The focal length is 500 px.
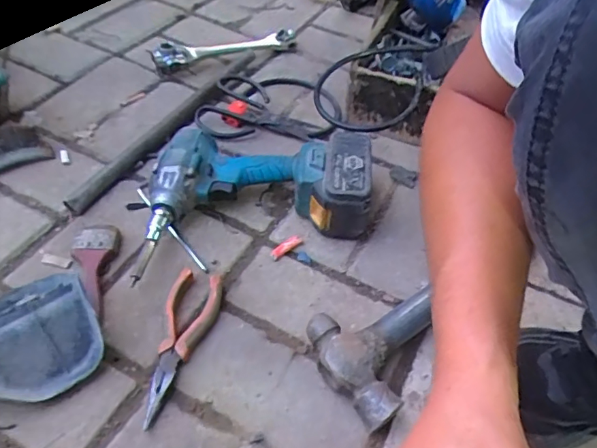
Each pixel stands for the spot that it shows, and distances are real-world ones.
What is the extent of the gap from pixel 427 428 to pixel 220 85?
58.1cm

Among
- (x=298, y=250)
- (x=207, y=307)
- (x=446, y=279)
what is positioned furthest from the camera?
(x=298, y=250)

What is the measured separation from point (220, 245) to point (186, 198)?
0.063m

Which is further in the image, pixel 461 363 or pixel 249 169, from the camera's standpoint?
pixel 249 169

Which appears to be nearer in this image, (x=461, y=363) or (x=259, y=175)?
(x=461, y=363)

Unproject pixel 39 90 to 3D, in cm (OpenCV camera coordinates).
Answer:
(-38.4, -19.9, 74.3)

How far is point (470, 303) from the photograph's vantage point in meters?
0.267

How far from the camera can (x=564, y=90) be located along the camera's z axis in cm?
15.7

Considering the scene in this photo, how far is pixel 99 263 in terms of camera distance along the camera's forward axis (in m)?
0.514

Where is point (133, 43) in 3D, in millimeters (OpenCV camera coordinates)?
(-265, -289, 804)

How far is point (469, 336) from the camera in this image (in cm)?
25.5

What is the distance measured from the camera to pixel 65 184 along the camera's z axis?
582 millimetres

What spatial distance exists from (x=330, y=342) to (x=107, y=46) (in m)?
0.604

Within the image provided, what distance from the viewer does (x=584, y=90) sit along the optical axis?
15.1cm

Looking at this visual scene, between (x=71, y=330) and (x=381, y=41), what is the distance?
0.573 metres

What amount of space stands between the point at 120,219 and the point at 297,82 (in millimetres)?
355

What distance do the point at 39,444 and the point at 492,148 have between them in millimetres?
415

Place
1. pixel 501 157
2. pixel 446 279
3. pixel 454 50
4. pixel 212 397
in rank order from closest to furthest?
pixel 446 279, pixel 501 157, pixel 212 397, pixel 454 50

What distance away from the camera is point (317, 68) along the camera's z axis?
0.803 m

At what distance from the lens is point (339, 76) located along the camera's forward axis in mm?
744

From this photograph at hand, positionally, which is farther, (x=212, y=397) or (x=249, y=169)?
(x=249, y=169)

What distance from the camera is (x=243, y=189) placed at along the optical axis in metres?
0.597

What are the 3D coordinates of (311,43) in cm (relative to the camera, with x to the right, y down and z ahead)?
(2.3, -31.5, 87.1)
